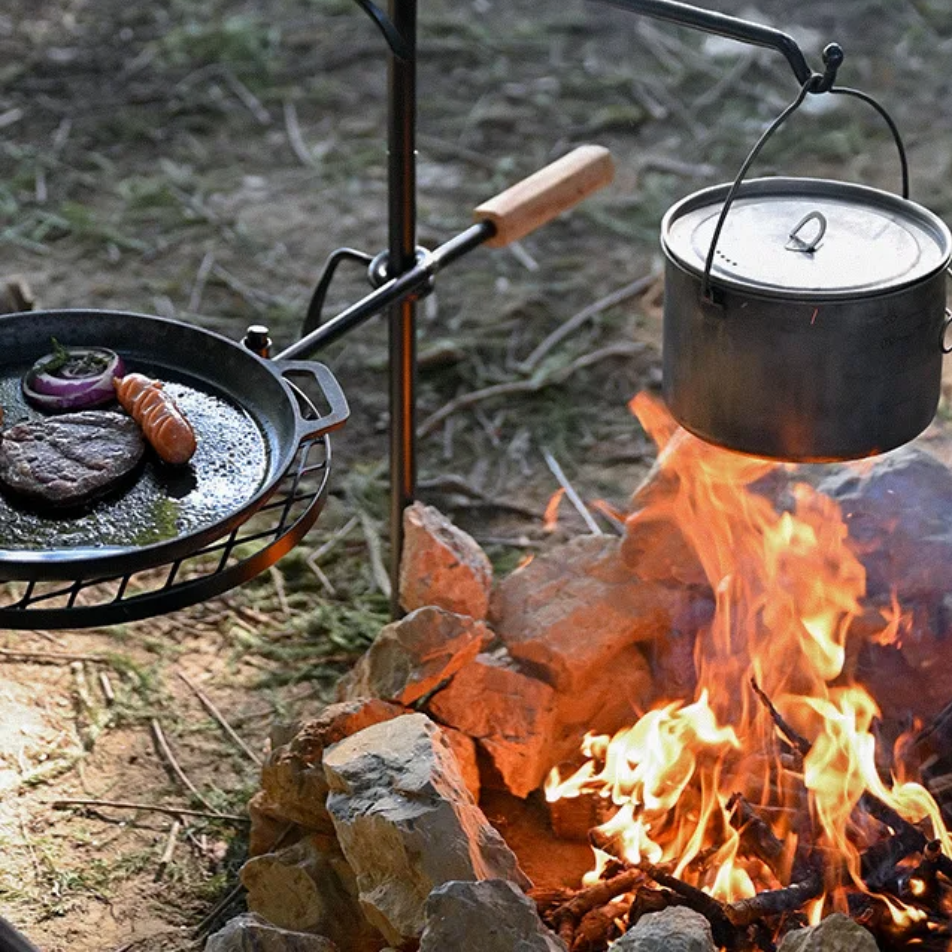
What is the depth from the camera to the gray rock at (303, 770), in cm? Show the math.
Opposite edges: (364, 699), (285, 822)
Real size across the view ≈ 24.5 cm
Size in the image = sqrt((364 - 285)^2 + (822 - 699)^2) = 146 px
Focal length ≈ 1620 px
Distance from the camera = focal length * real size / size in the image = 1620 * 24.5 / 146 = 271.8 cm
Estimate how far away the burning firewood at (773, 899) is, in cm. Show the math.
Opposite edges: (726, 916), (822, 883)
Real size across the view ≈ 16.2 cm
Size in the image = sqrt((822 - 726)^2 + (916 - 883)^2) = 102 px
Distance from the camera = focal length * real size / size in the image = 1620 * 16.2 / 102 = 257.3 cm
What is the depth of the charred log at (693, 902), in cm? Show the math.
Opposite edges: (649, 864), (736, 951)
Real size across the view ≈ 19.5 cm
Size in the image = sqrt((736 - 649)^2 + (951 - 864)^2) = 123 px
Distance from the camera = focal length * real size / size in the image = 1620 * 19.5 / 123 = 256.8 cm
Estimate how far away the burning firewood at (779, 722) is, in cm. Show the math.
Opposite edges: (751, 683), (809, 751)
Real size across the view ≈ 15.7 cm
Size in the image = sqrt((809 - 751)^2 + (751 - 683)^2) = 89 px
Distance from the camera = focal length * real size / size in the image = 1620 * 15.7 / 89 = 285.8 cm
